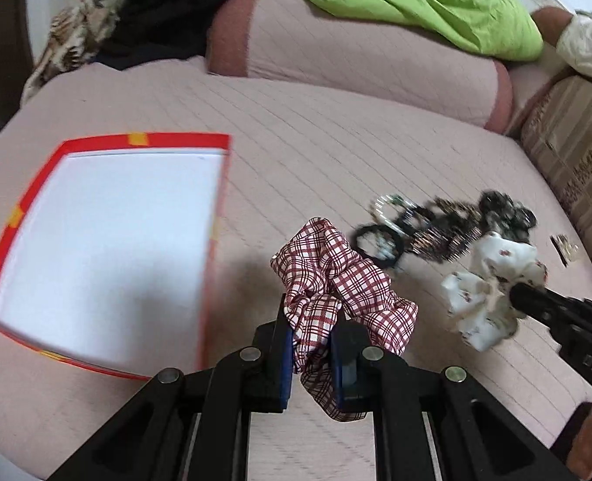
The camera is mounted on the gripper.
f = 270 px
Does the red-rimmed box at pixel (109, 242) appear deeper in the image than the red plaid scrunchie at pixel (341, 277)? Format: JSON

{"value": true}

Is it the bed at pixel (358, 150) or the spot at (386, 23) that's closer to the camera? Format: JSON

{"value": "bed at pixel (358, 150)"}

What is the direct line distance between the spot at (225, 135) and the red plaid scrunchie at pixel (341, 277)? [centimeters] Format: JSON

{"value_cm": 24.1}

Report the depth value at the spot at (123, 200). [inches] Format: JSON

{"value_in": 9.6}

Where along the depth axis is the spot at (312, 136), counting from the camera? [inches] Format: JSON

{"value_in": 14.2}

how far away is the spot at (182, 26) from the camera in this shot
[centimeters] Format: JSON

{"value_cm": 42.9}

